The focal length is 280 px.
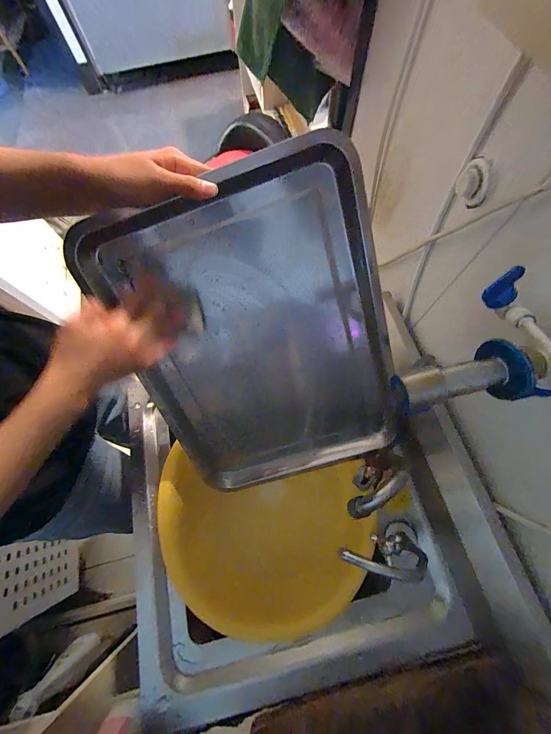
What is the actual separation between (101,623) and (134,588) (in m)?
0.13

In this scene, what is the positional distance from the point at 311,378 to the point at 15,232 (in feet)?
4.73

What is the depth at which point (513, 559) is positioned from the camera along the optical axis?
1.045 feet

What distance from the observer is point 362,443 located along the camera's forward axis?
0.44 m

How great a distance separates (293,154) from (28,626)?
1.53 m

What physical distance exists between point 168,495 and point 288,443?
22.2 cm

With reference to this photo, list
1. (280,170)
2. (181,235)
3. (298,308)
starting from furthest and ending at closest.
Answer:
(298,308) > (181,235) > (280,170)

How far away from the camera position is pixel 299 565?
444 mm

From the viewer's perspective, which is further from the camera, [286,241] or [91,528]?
[91,528]

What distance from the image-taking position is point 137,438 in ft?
1.63

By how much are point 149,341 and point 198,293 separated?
3.42 inches

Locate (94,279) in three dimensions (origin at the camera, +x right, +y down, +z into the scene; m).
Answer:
(-0.214, -0.104, 0.326)

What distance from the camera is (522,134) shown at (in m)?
0.22

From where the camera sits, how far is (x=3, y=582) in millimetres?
713

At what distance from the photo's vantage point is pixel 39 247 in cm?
118.3

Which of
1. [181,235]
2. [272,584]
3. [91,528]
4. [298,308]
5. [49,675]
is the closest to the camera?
[181,235]

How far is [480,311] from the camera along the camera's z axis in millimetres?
351

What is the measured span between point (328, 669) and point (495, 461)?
14.01 inches

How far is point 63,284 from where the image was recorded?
122.7 cm

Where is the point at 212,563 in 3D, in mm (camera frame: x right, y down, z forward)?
(-99, 311, 437)

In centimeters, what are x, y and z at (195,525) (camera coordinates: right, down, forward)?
(-13.4, 26.6, 46.1)

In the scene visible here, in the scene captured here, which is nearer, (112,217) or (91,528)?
(112,217)

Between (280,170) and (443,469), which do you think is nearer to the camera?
(280,170)
